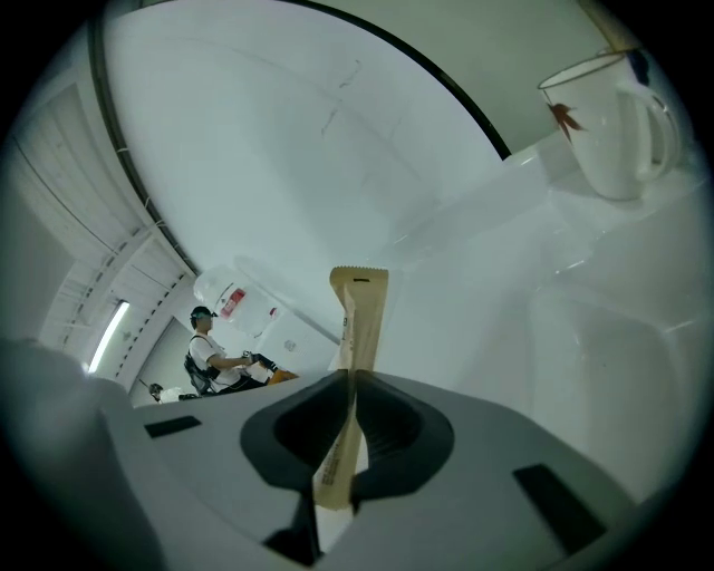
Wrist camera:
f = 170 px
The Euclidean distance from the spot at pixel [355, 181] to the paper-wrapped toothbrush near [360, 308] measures 21 cm.
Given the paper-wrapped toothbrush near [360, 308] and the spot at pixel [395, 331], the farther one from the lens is the spot at pixel [395, 331].
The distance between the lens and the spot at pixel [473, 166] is 15 cm.
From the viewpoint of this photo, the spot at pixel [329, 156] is 22 cm away.
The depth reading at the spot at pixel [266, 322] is 87 cm.
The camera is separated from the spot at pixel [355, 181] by 23 cm.
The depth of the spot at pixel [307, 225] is 36 cm.
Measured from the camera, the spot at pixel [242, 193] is 36 cm away.
